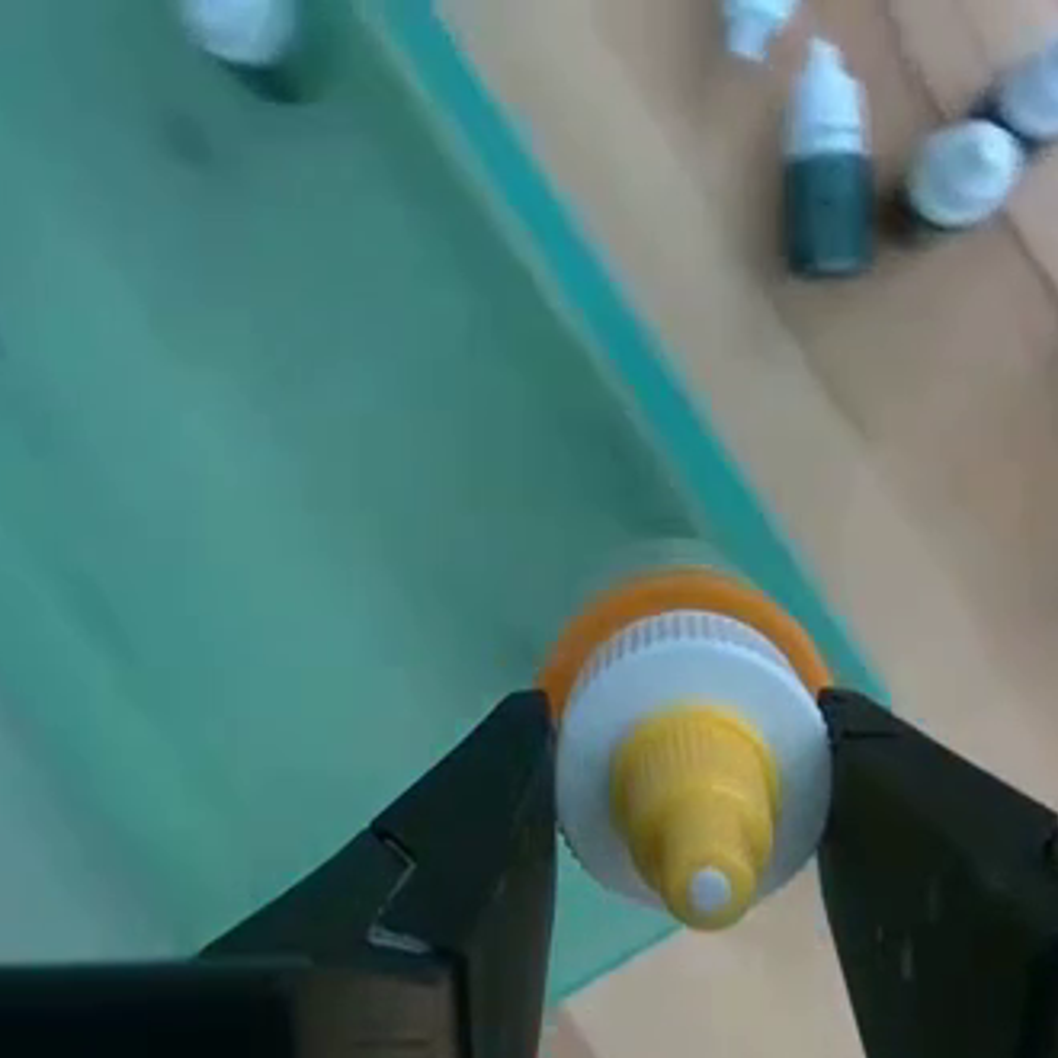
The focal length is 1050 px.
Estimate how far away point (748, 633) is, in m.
0.11
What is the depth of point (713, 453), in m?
0.24
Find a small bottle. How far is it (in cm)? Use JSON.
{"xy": [825, 181], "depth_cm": 21.8}
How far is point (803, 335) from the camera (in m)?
0.24
